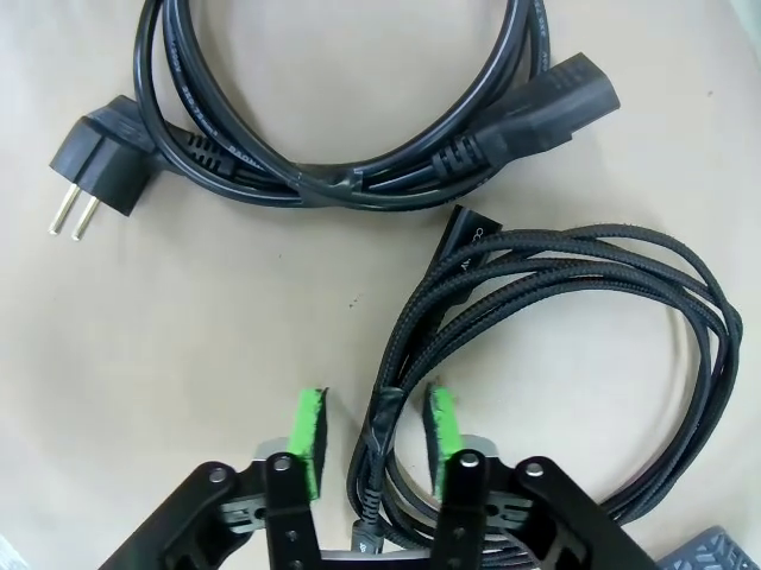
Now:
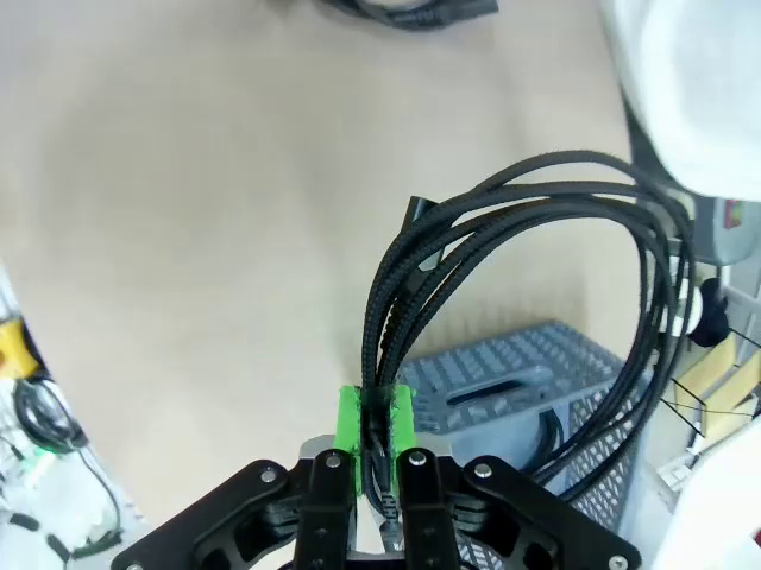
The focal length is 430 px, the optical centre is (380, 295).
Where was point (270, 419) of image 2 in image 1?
out of view
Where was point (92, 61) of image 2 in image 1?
out of view
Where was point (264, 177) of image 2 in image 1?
hidden
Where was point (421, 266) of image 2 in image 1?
moved
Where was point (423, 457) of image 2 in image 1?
on the gripper
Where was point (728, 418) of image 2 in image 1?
out of view
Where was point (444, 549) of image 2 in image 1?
on the gripper
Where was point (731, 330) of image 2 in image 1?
out of view
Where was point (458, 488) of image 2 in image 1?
on the gripper
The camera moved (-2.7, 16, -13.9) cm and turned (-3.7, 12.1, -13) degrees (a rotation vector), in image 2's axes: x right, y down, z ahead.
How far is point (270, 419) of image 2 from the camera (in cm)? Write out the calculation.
Same point in image 1: out of view, so can't triangulate
Depth by eye ≈ 38.0 cm
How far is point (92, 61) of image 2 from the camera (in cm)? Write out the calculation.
Same point in image 1: out of view, so can't triangulate
Depth by eye ≈ 25.3 cm
